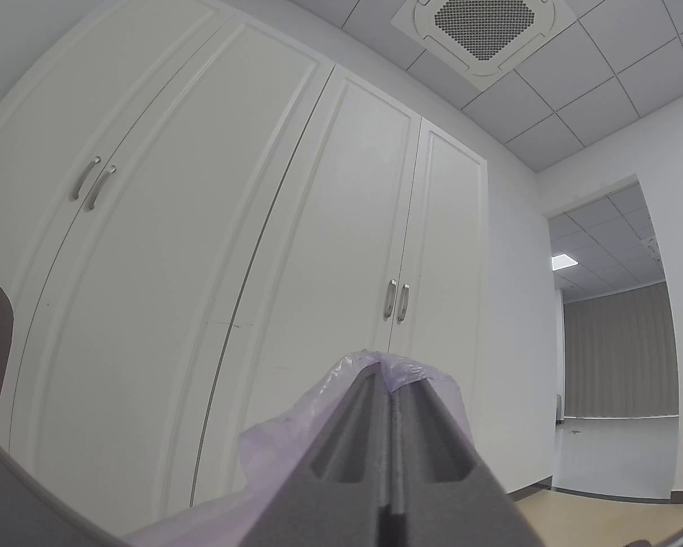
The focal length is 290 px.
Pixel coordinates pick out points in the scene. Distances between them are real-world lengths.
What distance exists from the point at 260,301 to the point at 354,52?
195.6cm

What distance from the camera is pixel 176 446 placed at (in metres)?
0.533

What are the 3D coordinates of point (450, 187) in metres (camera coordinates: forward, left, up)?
(1.013, -0.405, 0.316)

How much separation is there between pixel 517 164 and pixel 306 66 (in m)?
2.463

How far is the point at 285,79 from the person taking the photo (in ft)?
2.577

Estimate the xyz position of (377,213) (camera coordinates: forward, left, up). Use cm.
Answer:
(84.4, -10.4, 17.3)

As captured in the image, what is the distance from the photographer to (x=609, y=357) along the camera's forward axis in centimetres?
477.5

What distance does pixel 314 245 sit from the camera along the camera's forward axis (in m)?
0.742

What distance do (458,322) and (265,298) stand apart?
1.965 feet

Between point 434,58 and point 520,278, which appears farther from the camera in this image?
point 520,278

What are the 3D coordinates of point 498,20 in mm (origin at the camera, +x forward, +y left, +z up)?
(1244, -961, 1579)

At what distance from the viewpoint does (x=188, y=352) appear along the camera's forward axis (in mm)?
580

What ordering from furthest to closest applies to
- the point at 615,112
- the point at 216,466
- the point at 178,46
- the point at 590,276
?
the point at 590,276
the point at 615,112
the point at 178,46
the point at 216,466

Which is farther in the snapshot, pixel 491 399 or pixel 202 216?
pixel 491 399

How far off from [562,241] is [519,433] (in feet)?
10.594

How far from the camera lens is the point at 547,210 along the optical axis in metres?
2.385

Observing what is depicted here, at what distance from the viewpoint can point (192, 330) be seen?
59.1 centimetres

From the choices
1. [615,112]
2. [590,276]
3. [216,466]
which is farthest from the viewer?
[590,276]

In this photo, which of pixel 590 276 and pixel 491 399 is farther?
pixel 590 276

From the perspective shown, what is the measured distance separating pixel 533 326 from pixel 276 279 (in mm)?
2113

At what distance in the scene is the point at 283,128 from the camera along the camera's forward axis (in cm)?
75.7

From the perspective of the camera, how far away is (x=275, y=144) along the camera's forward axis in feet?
2.421

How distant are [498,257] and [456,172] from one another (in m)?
1.163
